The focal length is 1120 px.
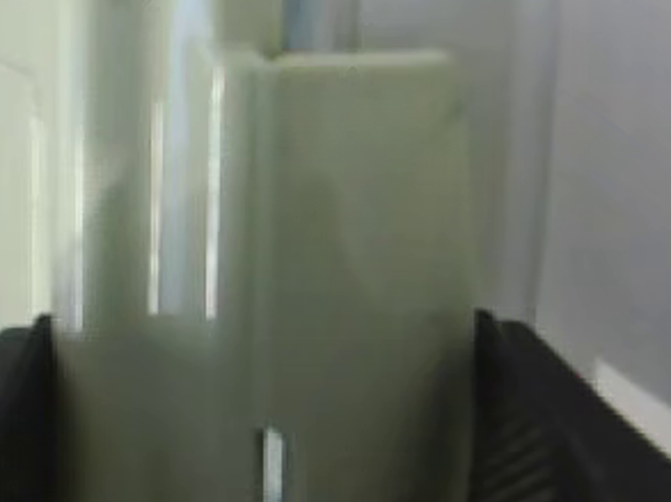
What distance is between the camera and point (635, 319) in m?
0.133

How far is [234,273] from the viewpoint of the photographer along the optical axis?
9.1cm

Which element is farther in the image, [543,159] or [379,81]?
[543,159]

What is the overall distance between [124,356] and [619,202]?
2.47 inches

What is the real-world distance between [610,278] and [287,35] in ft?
0.203

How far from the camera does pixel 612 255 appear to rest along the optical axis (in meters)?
0.135

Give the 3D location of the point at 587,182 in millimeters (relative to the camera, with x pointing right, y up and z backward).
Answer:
(30, 8, -136)

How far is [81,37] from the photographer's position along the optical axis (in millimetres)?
95

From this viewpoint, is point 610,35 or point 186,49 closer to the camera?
point 186,49

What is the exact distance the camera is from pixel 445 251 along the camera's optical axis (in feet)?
0.328

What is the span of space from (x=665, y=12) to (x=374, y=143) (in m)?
0.048

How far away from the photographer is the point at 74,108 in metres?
0.098

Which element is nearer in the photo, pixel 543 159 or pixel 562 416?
pixel 562 416

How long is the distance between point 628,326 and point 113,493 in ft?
0.208

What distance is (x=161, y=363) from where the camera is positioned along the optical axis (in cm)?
9.7

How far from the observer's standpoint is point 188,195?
9.2 centimetres

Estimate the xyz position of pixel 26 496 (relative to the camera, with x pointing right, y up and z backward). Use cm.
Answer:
(-2.7, -2.2, -10.0)

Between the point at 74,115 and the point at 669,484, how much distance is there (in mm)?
57

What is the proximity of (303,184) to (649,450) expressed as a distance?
1.35 inches

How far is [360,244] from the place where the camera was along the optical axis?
0.310 feet

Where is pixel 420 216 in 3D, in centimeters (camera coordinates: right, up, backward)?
(0.7, 0.3, -9.7)
